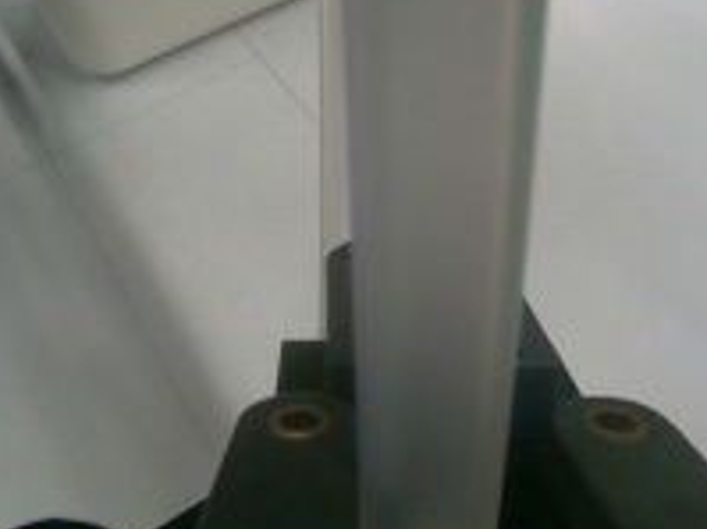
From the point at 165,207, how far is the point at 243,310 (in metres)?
0.054

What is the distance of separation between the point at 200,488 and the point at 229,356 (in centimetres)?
4.1

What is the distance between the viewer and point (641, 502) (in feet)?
0.209

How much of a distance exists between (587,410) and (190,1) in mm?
265

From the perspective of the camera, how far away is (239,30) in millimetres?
324

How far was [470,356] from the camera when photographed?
64 mm

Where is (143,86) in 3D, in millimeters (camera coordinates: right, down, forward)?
(-85, -72, 310)

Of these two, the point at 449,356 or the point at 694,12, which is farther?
the point at 694,12

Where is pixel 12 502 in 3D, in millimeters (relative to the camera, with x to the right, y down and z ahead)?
(-98, 69, 219)

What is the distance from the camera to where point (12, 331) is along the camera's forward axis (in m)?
0.251

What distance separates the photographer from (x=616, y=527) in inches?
2.41

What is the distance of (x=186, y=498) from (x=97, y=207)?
116mm

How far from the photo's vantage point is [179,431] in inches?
8.96

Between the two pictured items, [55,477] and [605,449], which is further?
[55,477]

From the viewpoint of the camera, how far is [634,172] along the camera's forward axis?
0.267 metres

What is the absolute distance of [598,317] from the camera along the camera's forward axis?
0.237 metres

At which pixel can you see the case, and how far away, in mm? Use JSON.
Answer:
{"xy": [442, 193], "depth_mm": 59}

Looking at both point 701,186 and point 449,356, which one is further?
point 701,186
